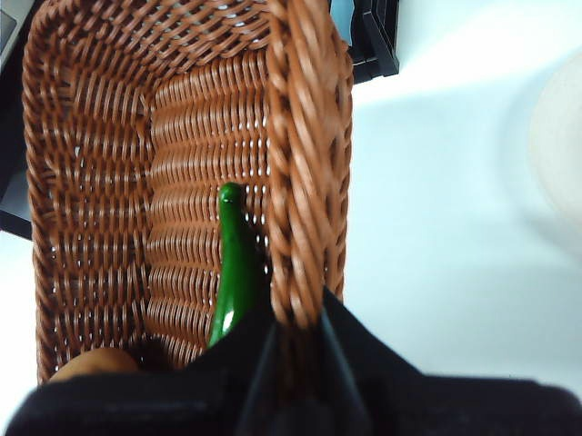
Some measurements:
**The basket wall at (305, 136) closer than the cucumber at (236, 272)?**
Yes

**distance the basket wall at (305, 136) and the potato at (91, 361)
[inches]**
6.5 in

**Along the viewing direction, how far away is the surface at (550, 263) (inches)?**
11.1 in

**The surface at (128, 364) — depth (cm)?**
20.5 cm

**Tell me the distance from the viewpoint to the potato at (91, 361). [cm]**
19.8 cm

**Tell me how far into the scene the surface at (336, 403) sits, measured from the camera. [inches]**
3.8 in

